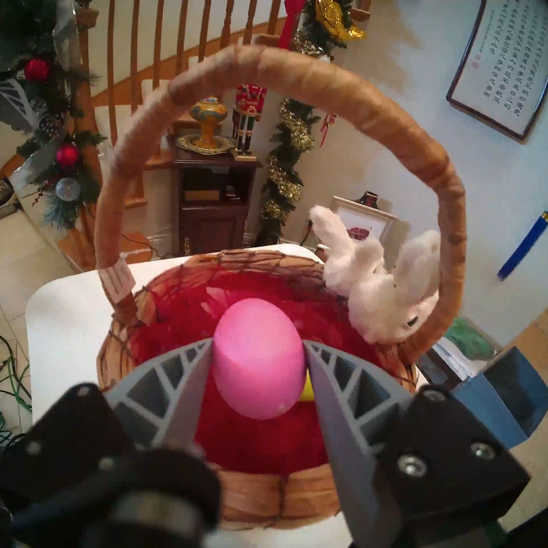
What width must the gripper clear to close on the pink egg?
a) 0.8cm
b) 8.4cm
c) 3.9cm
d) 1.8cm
c
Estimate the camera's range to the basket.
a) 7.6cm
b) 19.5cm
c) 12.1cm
c
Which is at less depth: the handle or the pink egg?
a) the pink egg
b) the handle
b
